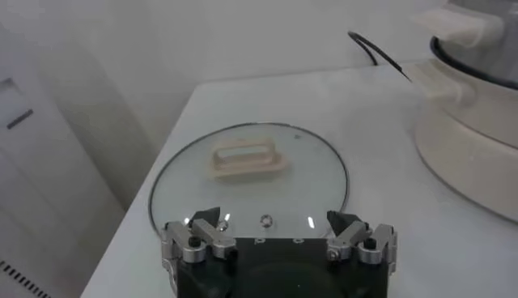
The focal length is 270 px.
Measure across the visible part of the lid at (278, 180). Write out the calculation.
Physical span ≈ 28.1 cm
Opposite edges: (156, 180), (347, 180)
Apparent span = 347 − 156 = 191 px
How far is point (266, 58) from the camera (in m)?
0.65
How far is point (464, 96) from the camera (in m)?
0.27
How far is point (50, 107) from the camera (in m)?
0.57
